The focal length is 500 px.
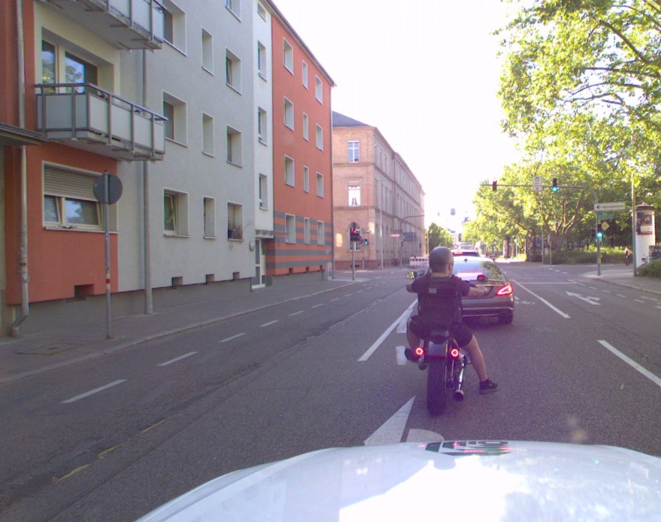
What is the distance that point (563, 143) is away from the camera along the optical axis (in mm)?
21843

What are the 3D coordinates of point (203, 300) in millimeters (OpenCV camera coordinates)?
(-3819, 1226, 18147)

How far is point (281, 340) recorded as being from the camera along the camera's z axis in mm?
10123

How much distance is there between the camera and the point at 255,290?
21825mm

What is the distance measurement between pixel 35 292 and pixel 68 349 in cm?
219

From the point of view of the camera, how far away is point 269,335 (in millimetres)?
10851

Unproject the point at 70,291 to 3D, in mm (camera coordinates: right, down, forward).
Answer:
(-5273, 615, 12623)

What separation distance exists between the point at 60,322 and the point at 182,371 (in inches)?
232

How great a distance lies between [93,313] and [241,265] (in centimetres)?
731

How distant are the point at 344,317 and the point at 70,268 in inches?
233

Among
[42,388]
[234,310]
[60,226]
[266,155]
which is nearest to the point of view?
[42,388]

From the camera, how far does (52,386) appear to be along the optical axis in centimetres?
757

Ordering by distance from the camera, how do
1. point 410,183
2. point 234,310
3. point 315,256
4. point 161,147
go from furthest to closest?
point 410,183 > point 315,256 > point 234,310 > point 161,147

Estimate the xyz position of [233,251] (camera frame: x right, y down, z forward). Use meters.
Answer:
(-3.20, -0.38, 19.79)

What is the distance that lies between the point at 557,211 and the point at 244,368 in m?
51.4

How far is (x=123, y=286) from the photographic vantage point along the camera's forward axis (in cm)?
1424

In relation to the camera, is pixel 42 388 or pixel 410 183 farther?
pixel 410 183

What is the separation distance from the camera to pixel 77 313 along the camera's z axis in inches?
515

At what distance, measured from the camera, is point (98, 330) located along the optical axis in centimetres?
1228

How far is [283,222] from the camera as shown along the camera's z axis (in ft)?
80.7

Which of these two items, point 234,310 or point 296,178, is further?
point 296,178

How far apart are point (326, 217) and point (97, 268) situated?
18895 mm
